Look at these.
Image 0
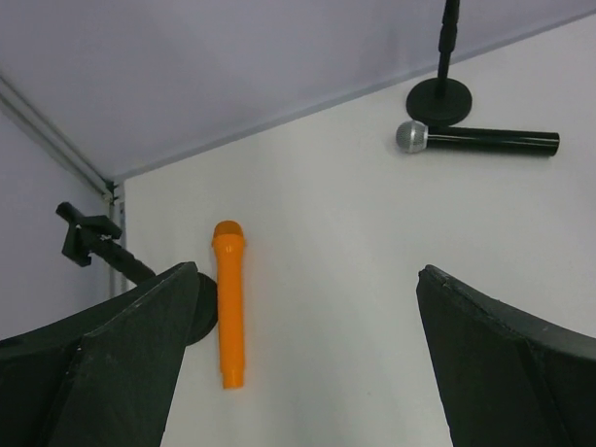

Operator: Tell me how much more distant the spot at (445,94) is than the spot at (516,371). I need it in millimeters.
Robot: 568
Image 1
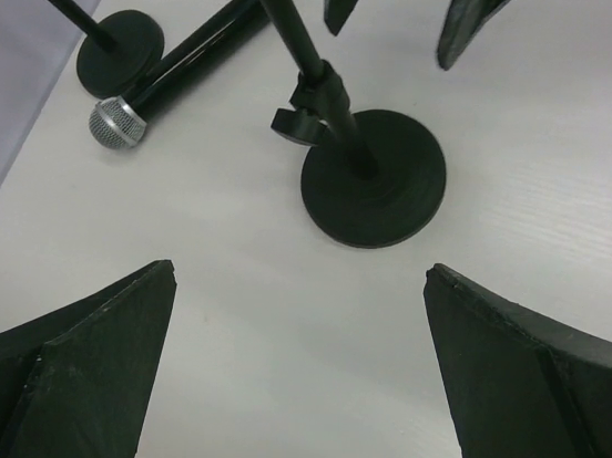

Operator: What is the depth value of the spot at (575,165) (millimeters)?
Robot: 308
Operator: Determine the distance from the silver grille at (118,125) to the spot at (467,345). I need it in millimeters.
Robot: 380
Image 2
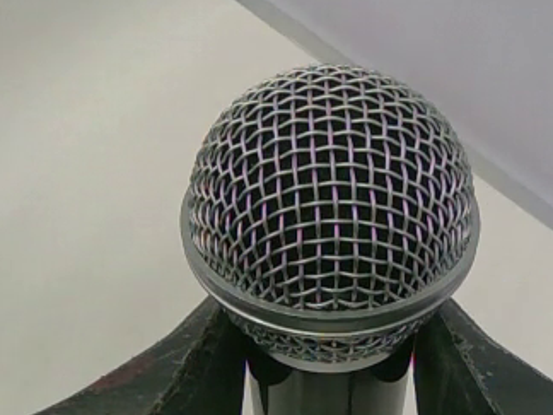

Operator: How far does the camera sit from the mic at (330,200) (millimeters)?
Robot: 101
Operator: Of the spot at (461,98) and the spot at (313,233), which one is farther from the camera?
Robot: spot at (461,98)
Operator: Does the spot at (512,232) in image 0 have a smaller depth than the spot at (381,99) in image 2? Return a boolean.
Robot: False
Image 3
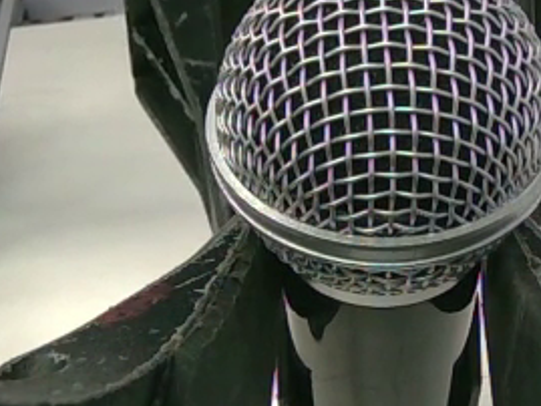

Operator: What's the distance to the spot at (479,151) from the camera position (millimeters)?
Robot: 100
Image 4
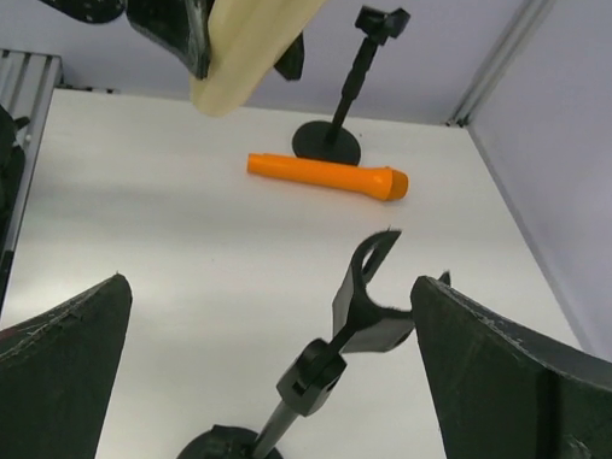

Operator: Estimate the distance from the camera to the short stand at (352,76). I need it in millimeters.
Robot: 638
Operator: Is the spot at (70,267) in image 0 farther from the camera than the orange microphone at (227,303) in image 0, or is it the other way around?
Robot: spot at (70,267) in image 0
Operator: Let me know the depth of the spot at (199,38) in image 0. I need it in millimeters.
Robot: 580
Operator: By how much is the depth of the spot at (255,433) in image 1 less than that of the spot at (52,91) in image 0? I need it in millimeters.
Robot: 257
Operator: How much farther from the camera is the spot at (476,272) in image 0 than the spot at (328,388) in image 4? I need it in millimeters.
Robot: 289
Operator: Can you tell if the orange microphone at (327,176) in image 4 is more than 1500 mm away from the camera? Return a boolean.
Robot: False
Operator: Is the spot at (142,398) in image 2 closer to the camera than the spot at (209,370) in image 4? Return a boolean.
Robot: True
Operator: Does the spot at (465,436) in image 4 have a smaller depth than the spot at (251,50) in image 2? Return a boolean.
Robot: True
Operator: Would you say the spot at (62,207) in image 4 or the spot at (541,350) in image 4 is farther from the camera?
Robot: spot at (62,207) in image 4
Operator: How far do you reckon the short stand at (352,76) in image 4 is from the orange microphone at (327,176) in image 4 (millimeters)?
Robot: 139
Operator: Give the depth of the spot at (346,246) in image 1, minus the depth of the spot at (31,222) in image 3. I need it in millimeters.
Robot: -267
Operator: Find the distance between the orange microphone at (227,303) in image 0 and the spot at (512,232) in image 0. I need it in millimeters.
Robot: 399
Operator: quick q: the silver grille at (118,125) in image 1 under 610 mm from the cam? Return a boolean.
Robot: True
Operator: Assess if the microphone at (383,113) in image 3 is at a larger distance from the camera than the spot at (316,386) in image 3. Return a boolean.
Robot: False
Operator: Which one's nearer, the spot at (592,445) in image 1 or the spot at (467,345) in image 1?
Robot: spot at (592,445) in image 1
